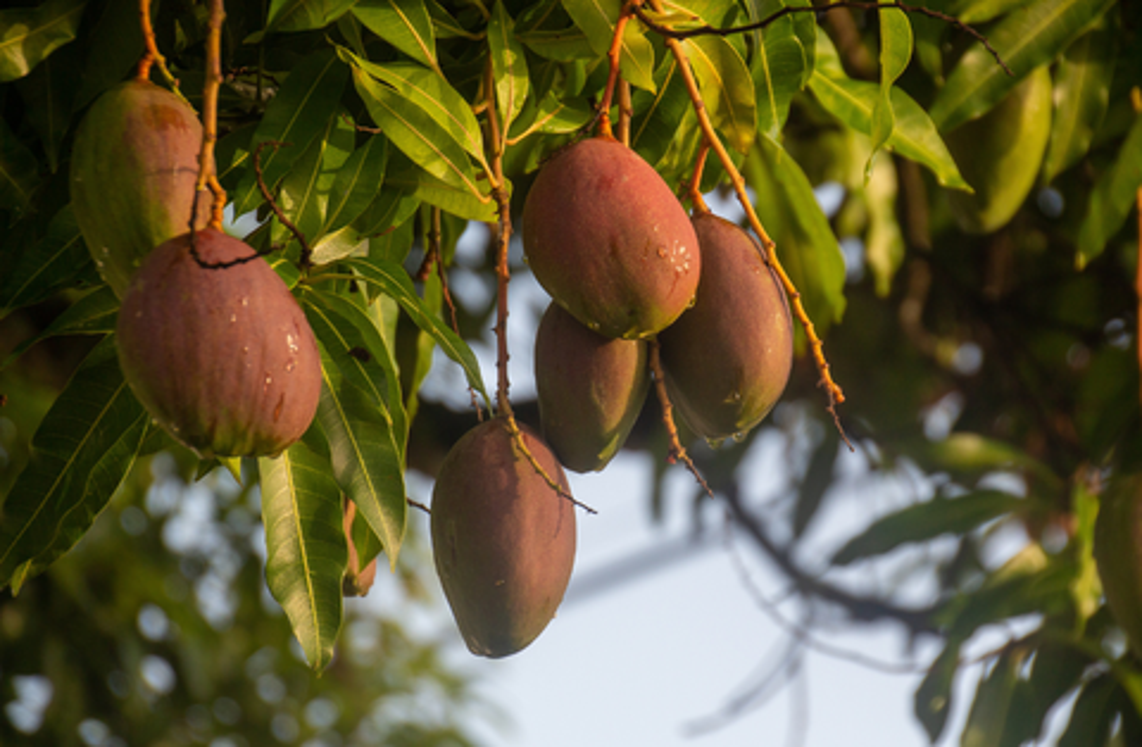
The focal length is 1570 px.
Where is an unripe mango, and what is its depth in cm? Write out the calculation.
Position in the image: (500, 538)
Edges: (496, 419), (507, 655)
Size in the image = sqrt((507 - 496)^2 + (655 - 419)^2) = 236 px
Real size: about 11.7 cm
Depth = focal length * real size / size in the image = 1570 * 11.7 / 236 = 77.8 cm
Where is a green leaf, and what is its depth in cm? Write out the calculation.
Position in the image: (305, 548)
Edges: (293, 446), (319, 669)
Size in the image = sqrt((319 - 293)^2 + (669 - 446)^2) = 225 px
Real size: about 11.9 cm
Depth = focal length * real size / size in the image = 1570 * 11.9 / 225 = 83.0 cm
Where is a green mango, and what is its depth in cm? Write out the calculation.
Position in the image: (136, 177)
Edges: (117, 293), (148, 82)
Size in the image = sqrt((148 - 117)^2 + (293 - 82)^2) = 213 px
Real size: about 9.4 cm
Depth = focal length * real size / size in the image = 1570 * 9.4 / 213 = 69.3 cm
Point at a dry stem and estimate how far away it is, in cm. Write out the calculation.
Position in the image: (669, 419)
Edges: (650, 341), (710, 496)
Size in the image = sqrt((710 - 650)^2 + (496 - 341)^2) = 166 px
Real size: about 8.6 cm
Depth = focal length * real size / size in the image = 1570 * 8.6 / 166 = 81.3 cm
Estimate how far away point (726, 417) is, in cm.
79.9
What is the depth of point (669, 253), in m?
0.756
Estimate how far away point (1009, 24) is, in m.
1.109
